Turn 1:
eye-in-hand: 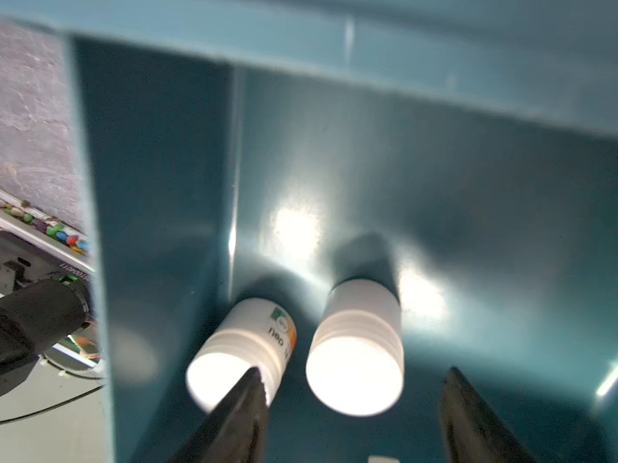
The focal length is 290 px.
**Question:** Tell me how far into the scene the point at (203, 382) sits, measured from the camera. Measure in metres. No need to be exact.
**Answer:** 0.12 metres

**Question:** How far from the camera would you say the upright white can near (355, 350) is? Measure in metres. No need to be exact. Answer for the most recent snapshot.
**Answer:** 0.10 metres

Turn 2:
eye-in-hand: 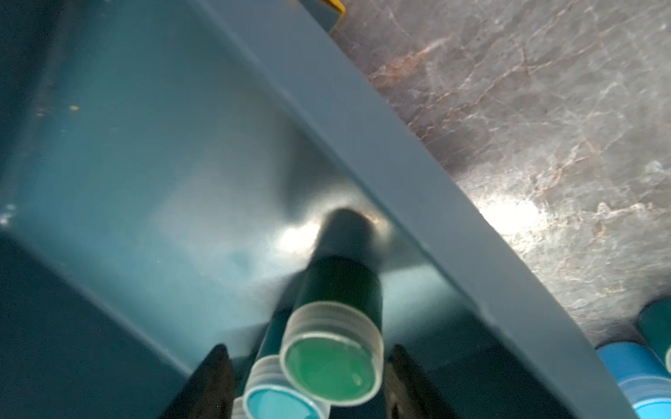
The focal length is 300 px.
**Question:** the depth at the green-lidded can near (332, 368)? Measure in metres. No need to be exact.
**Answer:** 0.10 metres

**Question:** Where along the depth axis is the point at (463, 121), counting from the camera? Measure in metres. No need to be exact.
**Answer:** 0.16 metres

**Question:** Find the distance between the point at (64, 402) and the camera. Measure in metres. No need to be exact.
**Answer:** 0.13 metres

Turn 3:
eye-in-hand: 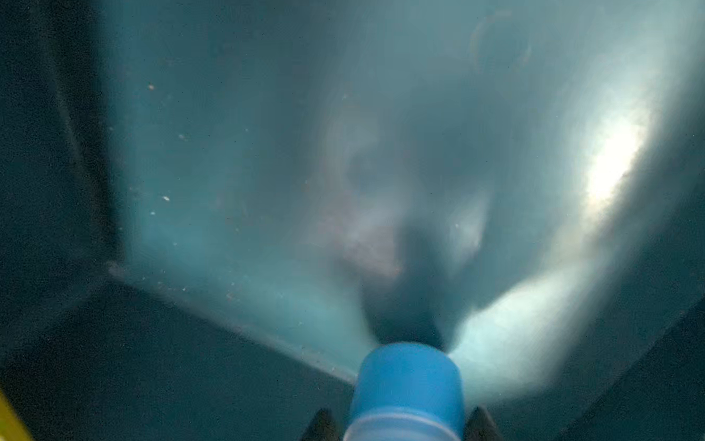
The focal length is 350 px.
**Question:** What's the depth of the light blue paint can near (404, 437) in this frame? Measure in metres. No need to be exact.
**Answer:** 0.08 metres

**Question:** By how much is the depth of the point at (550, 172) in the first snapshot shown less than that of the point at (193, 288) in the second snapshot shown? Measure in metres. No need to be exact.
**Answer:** 0.05 metres

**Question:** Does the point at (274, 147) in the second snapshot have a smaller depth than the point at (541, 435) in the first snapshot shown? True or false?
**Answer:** true

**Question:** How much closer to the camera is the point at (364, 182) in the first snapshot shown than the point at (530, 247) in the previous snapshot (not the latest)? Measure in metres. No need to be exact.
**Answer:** 0.07 metres

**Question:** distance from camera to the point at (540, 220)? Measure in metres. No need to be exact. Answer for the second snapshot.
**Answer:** 0.17 metres

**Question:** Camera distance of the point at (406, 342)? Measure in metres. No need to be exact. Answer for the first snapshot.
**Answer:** 0.13 metres

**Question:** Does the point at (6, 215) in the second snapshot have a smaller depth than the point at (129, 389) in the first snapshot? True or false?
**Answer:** false

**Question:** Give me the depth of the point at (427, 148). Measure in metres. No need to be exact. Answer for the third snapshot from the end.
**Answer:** 0.10 metres

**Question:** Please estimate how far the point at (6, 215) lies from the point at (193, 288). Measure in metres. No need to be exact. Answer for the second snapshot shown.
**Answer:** 0.10 metres

